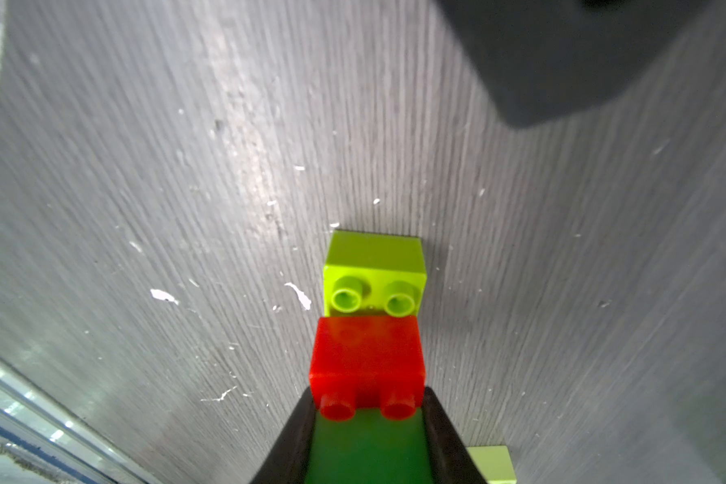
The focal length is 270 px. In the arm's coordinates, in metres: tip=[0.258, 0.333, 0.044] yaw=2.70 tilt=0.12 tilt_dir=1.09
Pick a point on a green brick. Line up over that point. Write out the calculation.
Green brick: at (375, 265)
Where the gripper would land: (379, 321)
Gap right in the image ≈ -0.002 m
Gap up in the image ≈ 0.043 m
Image right, in the arm's axes = (cos(yaw), sin(yaw)) = (cos(2.70), sin(2.70)) = (-0.904, 0.427)
Image up, in the arm's axes = (-sin(yaw), cos(yaw)) = (-0.427, -0.904)
Move = gap right * image right + gap up * image up = -0.002 * (-0.904, 0.427) + 0.043 * (-0.427, -0.904) = (-0.017, -0.040) m
Goal = tip + move = (0.258, 0.333) + (-0.017, -0.040) = (0.241, 0.293) m
Distance to move = sqrt((-0.017)^2 + (-0.040)^2) = 0.043 m
Lined up before the move (within 0.02 m)? 0.043 >= 0.02, so no
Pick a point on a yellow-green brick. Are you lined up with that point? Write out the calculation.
Yellow-green brick: at (492, 459)
Where the gripper would land: (379, 321)
Gap right in the image ≈ 0.079 m
Gap up in the image ≈ -0.122 m
Image right, in the arm's axes = (cos(yaw), sin(yaw)) = (cos(2.70), sin(2.70)) = (-0.904, 0.427)
Image up, in the arm's axes = (-sin(yaw), cos(yaw)) = (-0.427, -0.904)
Move = gap right * image right + gap up * image up = 0.079 * (-0.904, 0.427) + (-0.122) * (-0.427, -0.904) = (-0.019, 0.144) m
Goal = tip + move = (0.258, 0.333) + (-0.019, 0.144) = (0.239, 0.477) m
Distance to move = sqrt((-0.019)^2 + 0.144^2) = 0.145 m
Lined up (within 0.02 m)? 0.145 >= 0.02, so no
